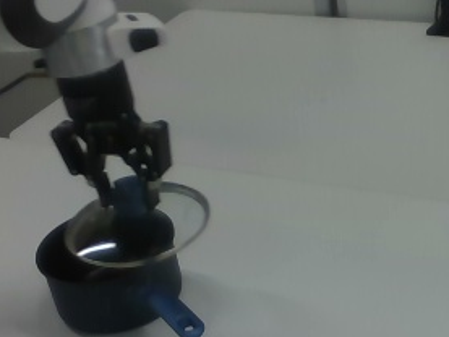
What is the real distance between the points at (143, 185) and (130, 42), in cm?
16.5
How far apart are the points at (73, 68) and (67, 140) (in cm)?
12.1
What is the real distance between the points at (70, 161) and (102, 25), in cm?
18.7
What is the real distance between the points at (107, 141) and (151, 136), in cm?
5.4
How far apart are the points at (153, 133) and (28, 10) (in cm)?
21.0
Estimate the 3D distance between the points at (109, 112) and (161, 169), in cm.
8.5
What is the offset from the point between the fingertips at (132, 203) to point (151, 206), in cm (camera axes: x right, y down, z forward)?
2.6, 0.4, -2.4
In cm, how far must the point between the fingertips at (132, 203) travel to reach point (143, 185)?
4.6
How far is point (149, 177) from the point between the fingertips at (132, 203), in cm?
5.7
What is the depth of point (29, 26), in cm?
90.0
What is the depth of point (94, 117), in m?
1.044
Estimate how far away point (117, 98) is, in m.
1.046
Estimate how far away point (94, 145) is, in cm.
108.8
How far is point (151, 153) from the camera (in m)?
1.073
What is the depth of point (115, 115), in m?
1.062
